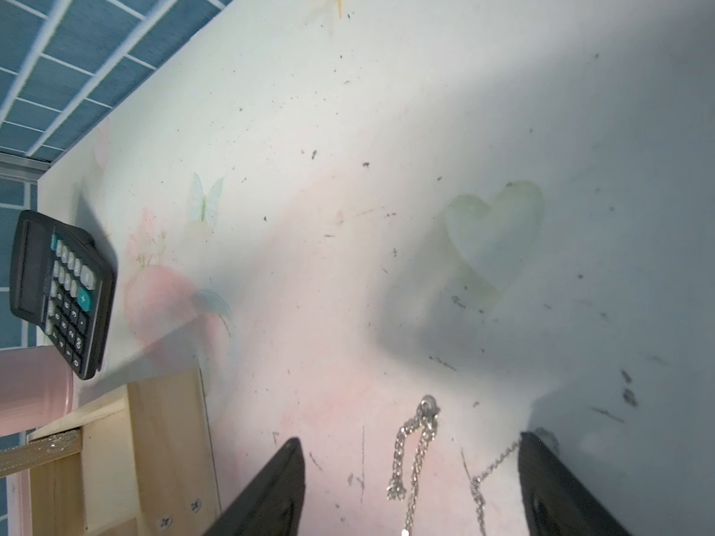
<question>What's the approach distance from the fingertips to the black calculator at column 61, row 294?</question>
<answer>8 inches.</answer>
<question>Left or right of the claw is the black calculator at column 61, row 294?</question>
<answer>Left.</answer>
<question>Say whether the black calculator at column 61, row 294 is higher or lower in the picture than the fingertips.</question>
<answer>Higher.</answer>
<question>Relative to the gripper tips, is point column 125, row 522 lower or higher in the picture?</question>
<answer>Lower.</answer>
